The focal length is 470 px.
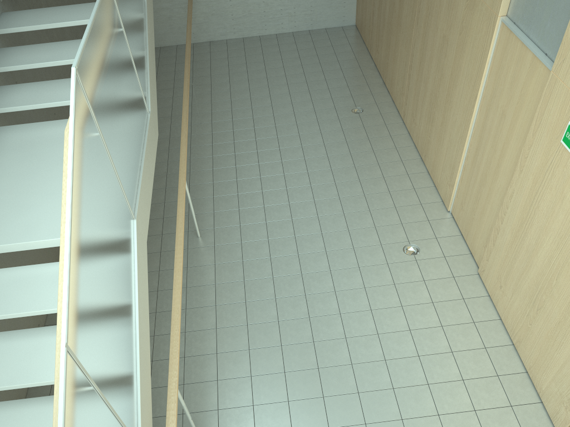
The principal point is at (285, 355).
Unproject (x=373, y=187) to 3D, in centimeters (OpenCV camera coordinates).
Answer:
(114, -217, 613)

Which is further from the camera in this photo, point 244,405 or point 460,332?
point 460,332

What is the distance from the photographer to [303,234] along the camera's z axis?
5.67 meters

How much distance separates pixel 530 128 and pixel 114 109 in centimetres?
321

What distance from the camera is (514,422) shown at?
4.06 m

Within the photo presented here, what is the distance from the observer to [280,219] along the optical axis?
586cm

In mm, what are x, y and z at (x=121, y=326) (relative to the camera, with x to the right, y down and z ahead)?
(-981, -170, 2839)

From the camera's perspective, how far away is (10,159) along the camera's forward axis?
409cm

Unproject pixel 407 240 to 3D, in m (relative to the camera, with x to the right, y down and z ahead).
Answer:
(1.42, -1.33, 5.49)

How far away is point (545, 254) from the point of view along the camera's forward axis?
151 inches

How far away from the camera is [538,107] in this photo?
3.68m

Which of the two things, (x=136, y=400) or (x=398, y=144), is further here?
(x=398, y=144)

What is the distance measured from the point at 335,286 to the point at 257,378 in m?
1.42

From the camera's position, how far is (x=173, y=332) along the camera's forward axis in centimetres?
377

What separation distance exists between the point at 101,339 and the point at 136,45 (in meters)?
3.13

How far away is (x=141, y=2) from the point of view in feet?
15.0

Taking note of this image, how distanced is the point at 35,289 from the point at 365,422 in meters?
2.80

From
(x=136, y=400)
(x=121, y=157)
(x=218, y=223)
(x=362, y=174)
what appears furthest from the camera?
(x=362, y=174)

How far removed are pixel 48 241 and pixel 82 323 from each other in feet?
5.01

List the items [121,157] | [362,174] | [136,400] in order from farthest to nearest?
[362,174] → [121,157] → [136,400]

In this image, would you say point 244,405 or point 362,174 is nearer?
point 244,405

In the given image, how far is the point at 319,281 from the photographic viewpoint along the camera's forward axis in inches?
204

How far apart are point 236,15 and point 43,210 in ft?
24.7
